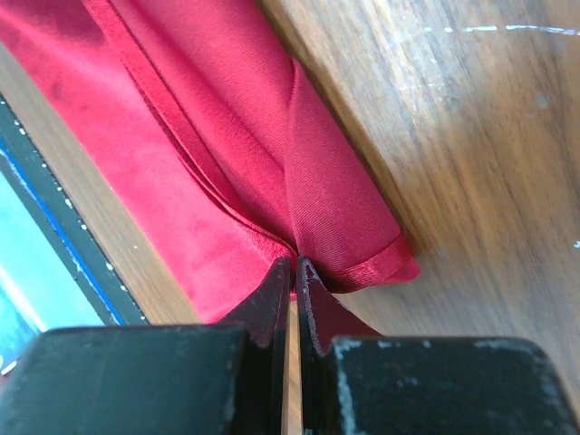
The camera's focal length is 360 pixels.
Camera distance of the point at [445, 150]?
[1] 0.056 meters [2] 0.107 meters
2
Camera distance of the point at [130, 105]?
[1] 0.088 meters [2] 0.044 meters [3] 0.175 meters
3
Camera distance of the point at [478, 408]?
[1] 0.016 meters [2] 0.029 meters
2
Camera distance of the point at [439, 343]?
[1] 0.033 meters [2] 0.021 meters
1
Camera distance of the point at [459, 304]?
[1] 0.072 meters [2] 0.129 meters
2
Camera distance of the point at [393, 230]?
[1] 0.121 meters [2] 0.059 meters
1
